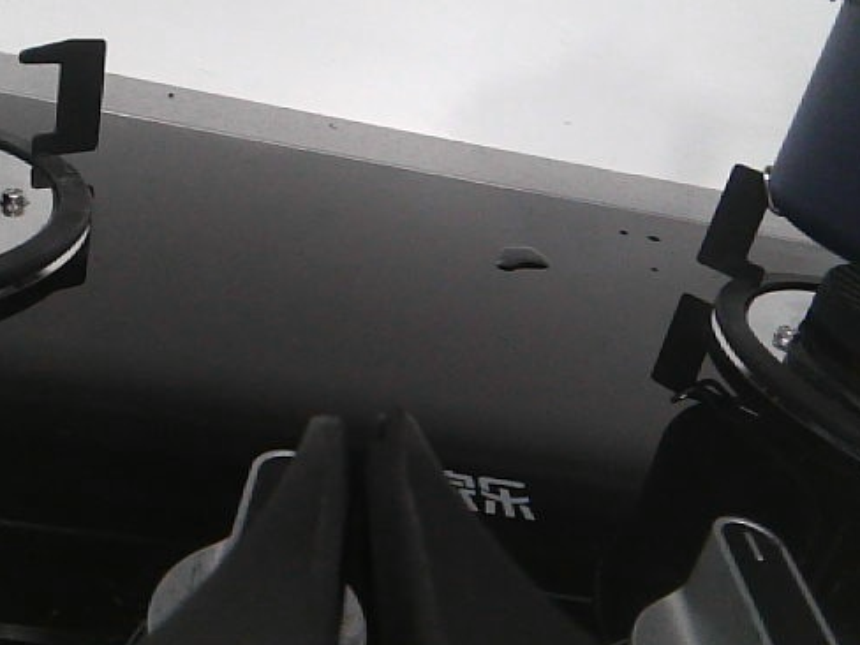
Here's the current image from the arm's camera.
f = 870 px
As the camera sees it, are both 'the gripper isn't right of the knobs' and 'the knobs isn't left of the gripper' true? -> Yes
If you kept only the pixel columns with index above width / 2, would the knobs still be visible? -> Yes
